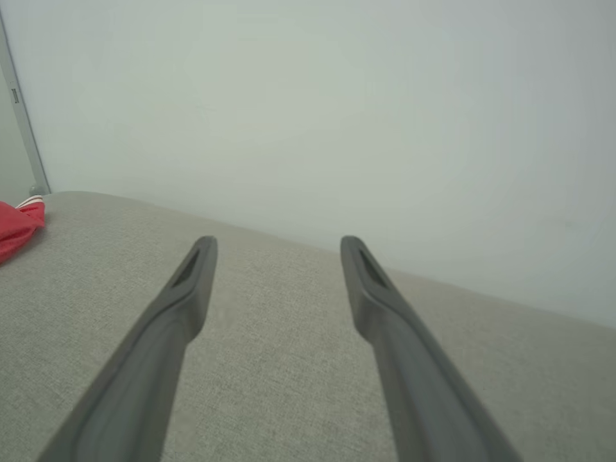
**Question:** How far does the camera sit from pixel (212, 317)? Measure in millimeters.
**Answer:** About 316 mm from the camera.

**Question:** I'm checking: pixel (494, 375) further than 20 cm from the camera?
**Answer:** Yes.

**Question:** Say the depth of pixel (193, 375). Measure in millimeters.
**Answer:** It's roughly 256 mm from the lens.

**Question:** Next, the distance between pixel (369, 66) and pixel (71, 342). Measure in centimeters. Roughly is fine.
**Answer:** It's about 53 cm.

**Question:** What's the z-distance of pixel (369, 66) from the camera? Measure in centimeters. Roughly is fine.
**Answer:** It's about 50 cm away.

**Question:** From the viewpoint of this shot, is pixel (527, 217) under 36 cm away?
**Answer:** No.

